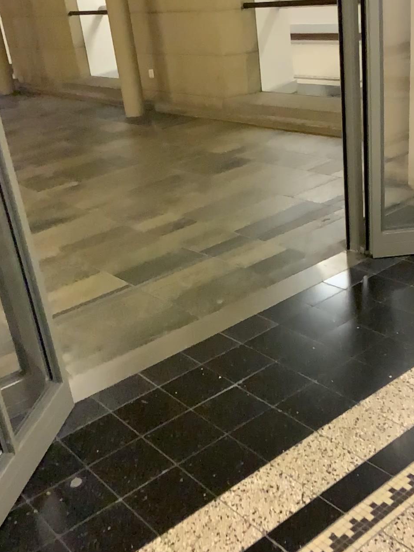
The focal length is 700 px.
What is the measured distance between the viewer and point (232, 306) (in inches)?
120

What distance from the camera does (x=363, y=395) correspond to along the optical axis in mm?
2325

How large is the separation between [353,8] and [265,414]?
1.75 m

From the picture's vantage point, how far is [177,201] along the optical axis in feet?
14.8

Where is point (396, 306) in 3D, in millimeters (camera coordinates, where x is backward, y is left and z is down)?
(-2835, -776, 124)

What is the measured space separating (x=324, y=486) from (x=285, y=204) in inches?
97.4

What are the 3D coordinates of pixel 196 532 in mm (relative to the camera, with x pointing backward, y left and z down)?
(-1873, 28, 692)

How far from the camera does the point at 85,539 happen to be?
1897mm

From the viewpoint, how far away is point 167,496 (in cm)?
201

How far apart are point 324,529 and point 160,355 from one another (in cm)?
110

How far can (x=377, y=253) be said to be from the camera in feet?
10.8

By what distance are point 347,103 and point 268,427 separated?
1591mm

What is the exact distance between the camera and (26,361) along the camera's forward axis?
2307 mm

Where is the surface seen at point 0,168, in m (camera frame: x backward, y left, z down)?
(-2.20, 0.64, -0.33)

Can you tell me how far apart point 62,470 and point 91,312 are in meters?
1.08

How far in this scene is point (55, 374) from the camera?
8.03 feet

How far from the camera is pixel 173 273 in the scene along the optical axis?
345 cm
